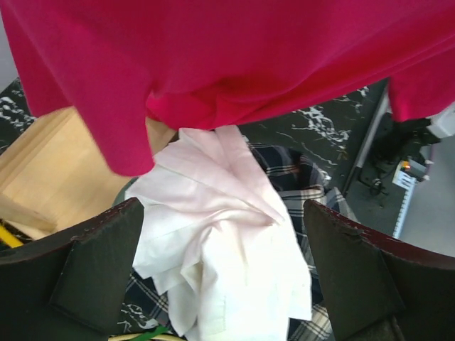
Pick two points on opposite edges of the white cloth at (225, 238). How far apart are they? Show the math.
True size ≈ 21.7 cm
Edges: (154, 282), (283, 203)
Size in pixels = √((283 − 154)² + (282 − 203)²) = 151 px
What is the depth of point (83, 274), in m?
0.086
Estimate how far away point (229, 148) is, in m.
0.469
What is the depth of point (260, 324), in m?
0.331
